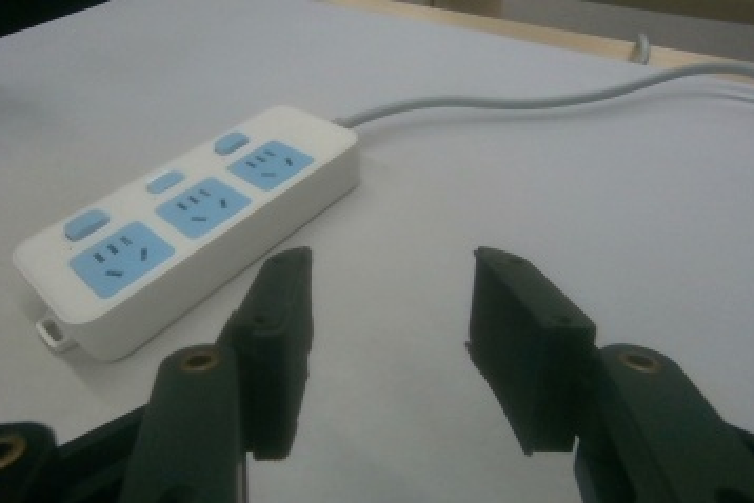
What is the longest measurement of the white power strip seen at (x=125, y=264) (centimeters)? My estimate is 15.8 cm.
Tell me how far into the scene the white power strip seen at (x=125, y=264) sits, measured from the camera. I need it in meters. It's about 0.189 m away.
